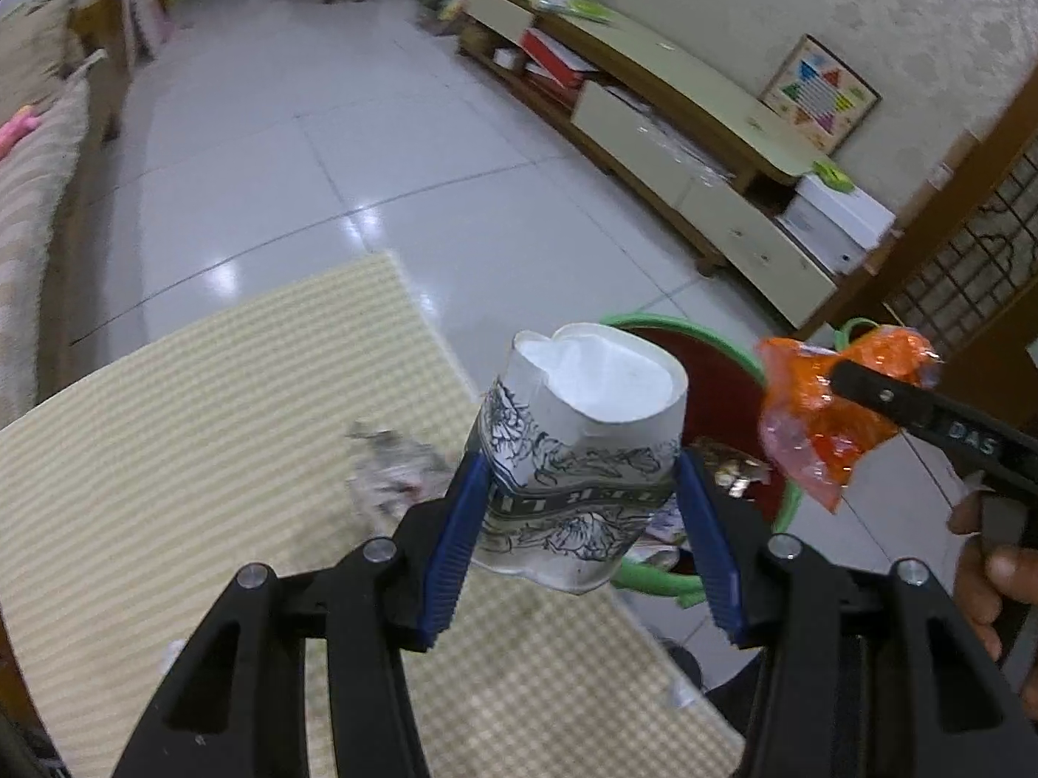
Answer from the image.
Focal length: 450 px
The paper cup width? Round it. about 2 inches
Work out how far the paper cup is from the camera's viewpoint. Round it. about 4 inches
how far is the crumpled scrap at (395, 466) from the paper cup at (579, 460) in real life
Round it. about 7 inches
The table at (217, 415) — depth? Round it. about 10 inches
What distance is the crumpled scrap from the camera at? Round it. about 10 inches
